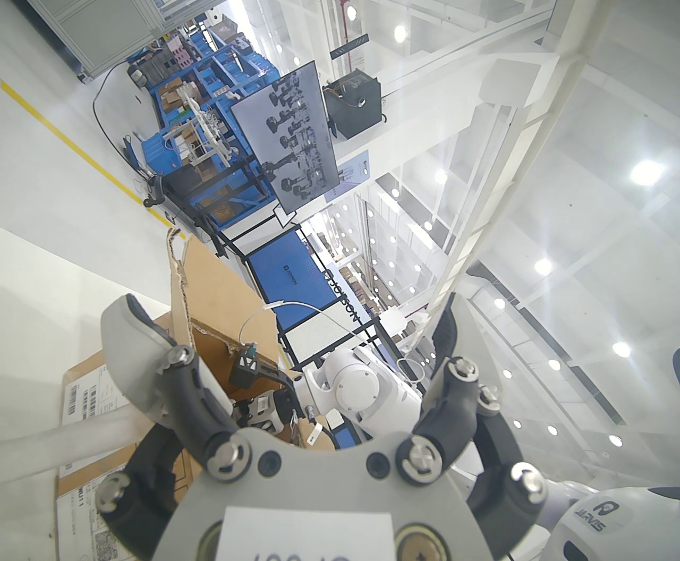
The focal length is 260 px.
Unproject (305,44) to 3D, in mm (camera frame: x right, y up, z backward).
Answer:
(-414, 5221, -5218)

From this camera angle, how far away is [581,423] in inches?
210.94

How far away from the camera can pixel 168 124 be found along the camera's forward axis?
397.0 cm

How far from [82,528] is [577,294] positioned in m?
6.62

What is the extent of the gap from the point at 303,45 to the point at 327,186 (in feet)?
14.39

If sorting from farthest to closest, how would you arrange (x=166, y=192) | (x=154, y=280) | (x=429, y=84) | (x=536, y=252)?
(x=536, y=252) → (x=429, y=84) → (x=166, y=192) → (x=154, y=280)

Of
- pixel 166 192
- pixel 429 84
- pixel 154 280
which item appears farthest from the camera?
pixel 429 84

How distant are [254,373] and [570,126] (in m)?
5.56

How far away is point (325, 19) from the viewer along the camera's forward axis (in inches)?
184.29

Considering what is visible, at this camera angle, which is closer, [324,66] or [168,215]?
[168,215]

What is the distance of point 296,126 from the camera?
2.46 meters

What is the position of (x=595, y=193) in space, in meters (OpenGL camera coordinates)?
(4.217, 1.429, -3.621)

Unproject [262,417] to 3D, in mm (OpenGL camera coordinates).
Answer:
(-98, -207, -394)

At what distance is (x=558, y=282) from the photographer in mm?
4704

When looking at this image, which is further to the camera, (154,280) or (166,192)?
(166,192)

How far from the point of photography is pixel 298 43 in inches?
206.32

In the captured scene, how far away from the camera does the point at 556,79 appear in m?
3.09

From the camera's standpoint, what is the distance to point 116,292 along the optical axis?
447mm

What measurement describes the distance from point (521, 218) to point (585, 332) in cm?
257.8

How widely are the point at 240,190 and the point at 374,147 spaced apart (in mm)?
2265

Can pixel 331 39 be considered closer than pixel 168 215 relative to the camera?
No

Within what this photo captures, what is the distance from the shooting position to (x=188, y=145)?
3024 millimetres

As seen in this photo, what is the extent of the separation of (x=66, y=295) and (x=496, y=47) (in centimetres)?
530.6
